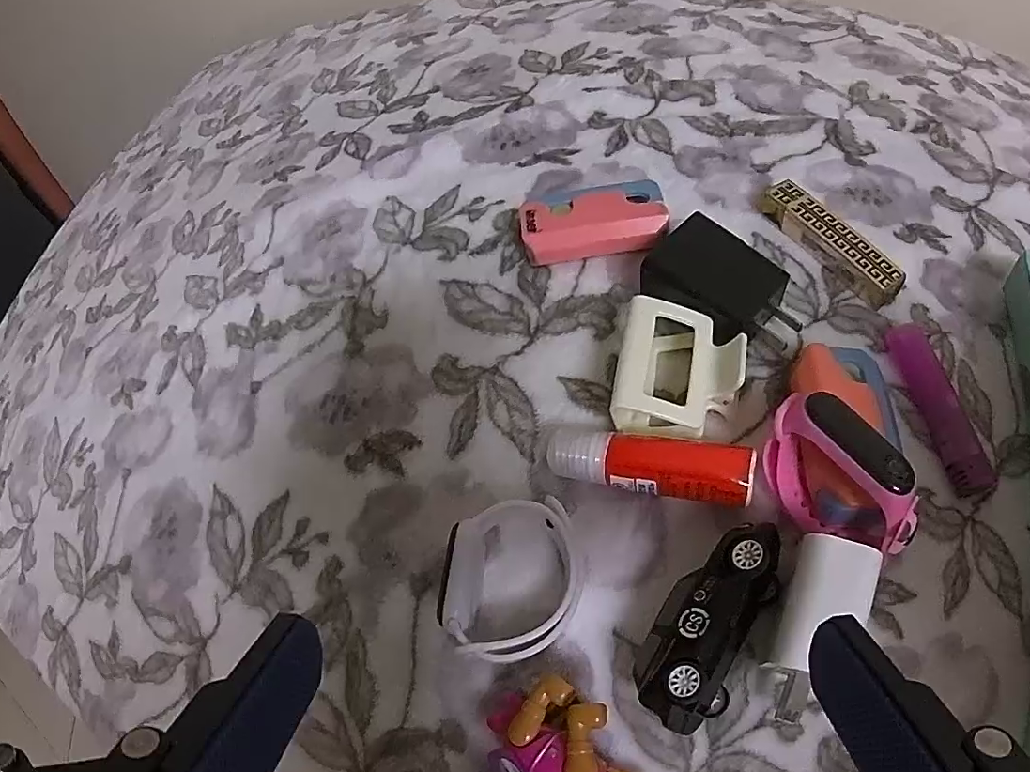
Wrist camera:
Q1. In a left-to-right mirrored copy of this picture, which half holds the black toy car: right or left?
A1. Left

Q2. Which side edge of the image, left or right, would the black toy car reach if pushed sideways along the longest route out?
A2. Left

